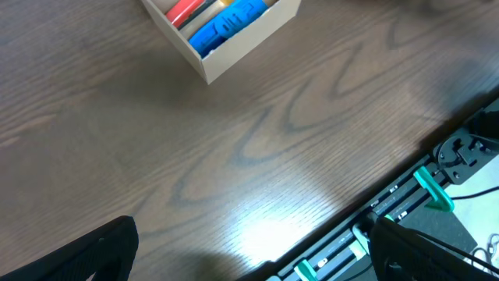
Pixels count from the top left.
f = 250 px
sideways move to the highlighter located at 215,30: left 0.06 metres
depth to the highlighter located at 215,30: 0.39 metres
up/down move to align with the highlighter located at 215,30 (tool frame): up 0.05 metres
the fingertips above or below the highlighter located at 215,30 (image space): below
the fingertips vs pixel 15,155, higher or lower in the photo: lower
